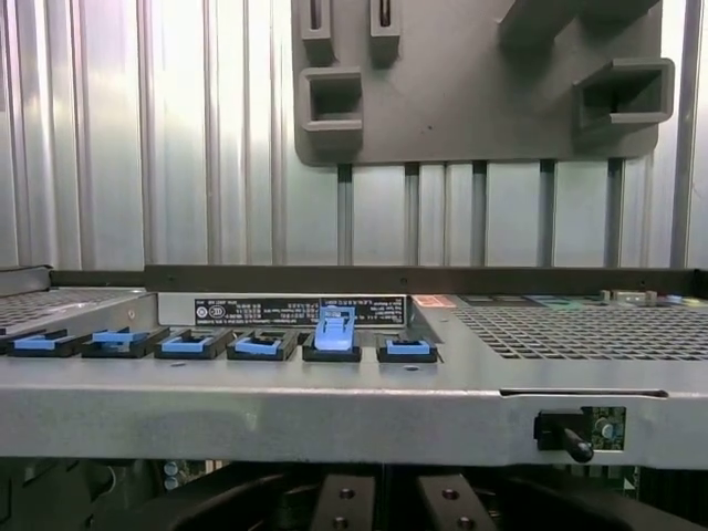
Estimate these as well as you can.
- Would you say pixel column 367, row 480 is behind pixel column 379, row 141, depth-wise, from the camera's view? True or false?
- False.
- How distant is pixel column 379, row 141 from pixel column 496, row 72? Report lengths in millimetres.
- About 76 mm.
- What depth does the camera see pixel column 263, row 242 at? Report lengths in millimetres.
- About 261 mm.
- Is pixel column 454, row 177 nearer than 600 mm to the camera or not? True or false?
- True.
- From the camera, how far is pixel column 496, row 72? Report lengths in millimetres.
- About 245 mm.
- How far is pixel column 367, row 480 away from pixel column 460, row 232? Report lengths in millimetres.
- About 192 mm.
- At what distance from the camera does pixel column 460, row 232 appear? Report lengths in millimetres.
- About 258 mm.
- Find the depth of pixel column 74, row 227. Report lengths in millimetres.
- About 262 mm.
